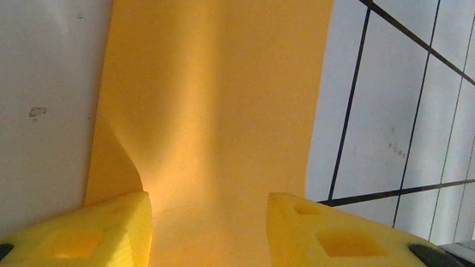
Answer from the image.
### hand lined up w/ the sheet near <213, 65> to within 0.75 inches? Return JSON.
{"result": false}

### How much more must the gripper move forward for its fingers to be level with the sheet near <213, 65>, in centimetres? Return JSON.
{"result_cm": 2.7}

